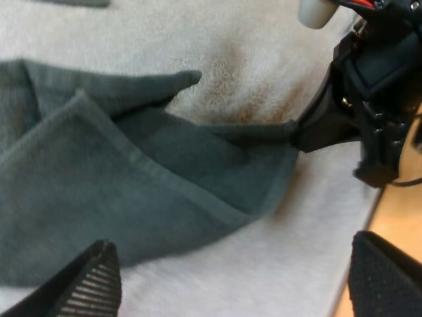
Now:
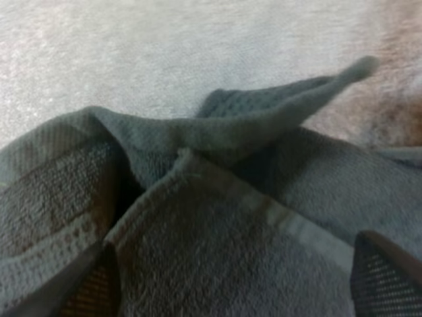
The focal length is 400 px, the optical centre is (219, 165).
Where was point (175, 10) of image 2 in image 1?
[83, 43]
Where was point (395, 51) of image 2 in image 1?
[220, 88]
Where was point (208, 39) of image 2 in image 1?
[104, 62]
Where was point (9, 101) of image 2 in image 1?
out of view
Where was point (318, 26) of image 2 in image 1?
[175, 67]
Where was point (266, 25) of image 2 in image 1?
[143, 61]
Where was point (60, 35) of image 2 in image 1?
out of view
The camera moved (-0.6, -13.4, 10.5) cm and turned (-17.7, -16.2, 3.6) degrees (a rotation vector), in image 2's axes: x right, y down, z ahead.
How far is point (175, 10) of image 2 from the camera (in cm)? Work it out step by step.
Same point in image 1: (83, 43)
Lens distortion: small
Corrected for the turn = (83, 43) rotated by (17.7, 16.2, -3.6) degrees = (179, -92)
Parallax in y = -92 - 10 = -102 px
Pixels from centre = -92 - 165 = -257 px
Depth = (focal length * move down - pixels from centre * move ahead) / parallax = (400 * (-13.4) - (-257) * 10.5) / (-102) = (-5360 - (-2698.5)) / (-102) = -2661.5 / (-102) = 26.1 cm
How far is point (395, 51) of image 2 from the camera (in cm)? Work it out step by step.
Same point in image 1: (220, 88)
Lens distortion: small
Corrected for the turn = (220, 88) rotated by (17.7, 16.2, -3.6) degrees = (334, -65)
Parallax in y = -65 - 51 = -116 px
Pixels from centre = -65 - 165 = -230 px
Depth = (focal length * move down - pixels from centre * move ahead) / parallax = (400 * (-13.4) - (-230) * 10.5) / (-116) = (-5360 - (-2415)) / (-116) = -2945 / (-116) = 25.4 cm
